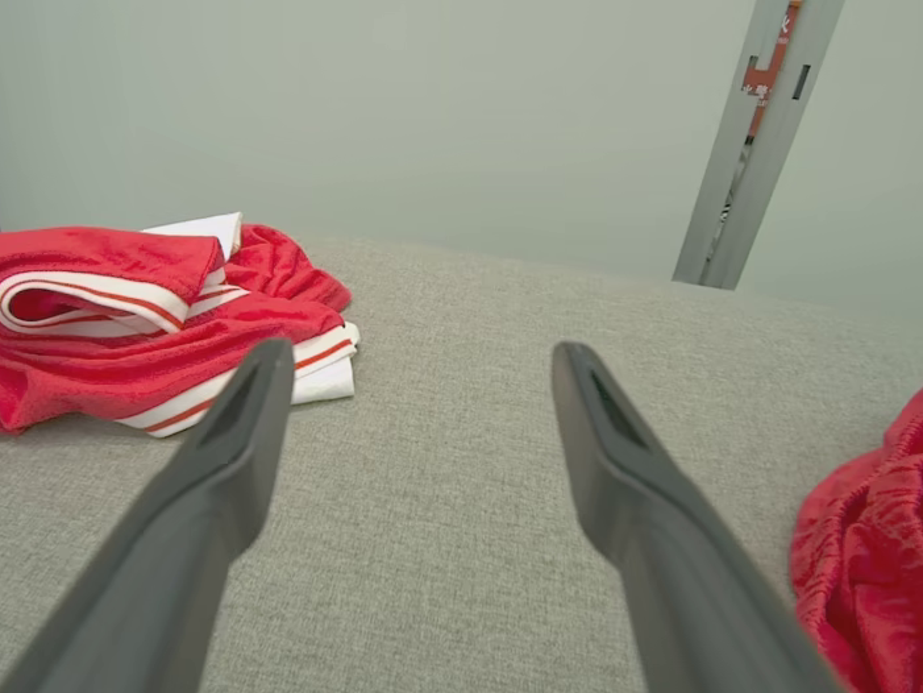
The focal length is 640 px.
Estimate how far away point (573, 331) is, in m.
0.387
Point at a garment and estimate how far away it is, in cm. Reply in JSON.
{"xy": [107, 319], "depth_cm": 29.0}
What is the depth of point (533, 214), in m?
0.767
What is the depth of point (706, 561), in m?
0.067
